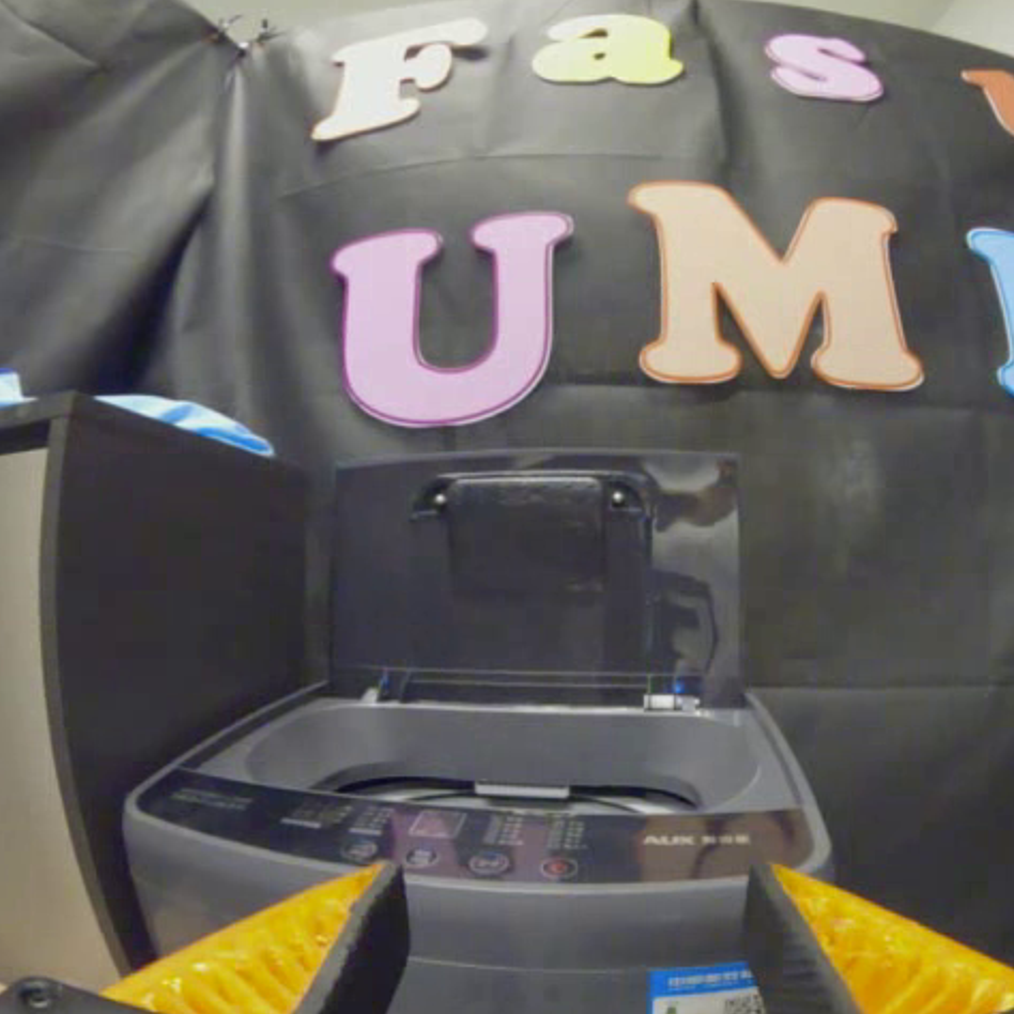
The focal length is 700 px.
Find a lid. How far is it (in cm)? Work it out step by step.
Position in the image: (535, 565)
Opposite edges: (332, 574), (736, 580)
Span in pixels = sqrt((736 - 332)^2 + (580 - 574)^2) = 404 px
Actual span ≈ 33.7 cm
Depth = focal length * actual span / span in pixels = 700 * 33.7 / 404 = 58.4 cm
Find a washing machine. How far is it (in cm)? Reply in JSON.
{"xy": [535, 751], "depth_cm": 52.4}
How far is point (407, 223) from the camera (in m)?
0.74
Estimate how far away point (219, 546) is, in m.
0.44
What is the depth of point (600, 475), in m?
0.54
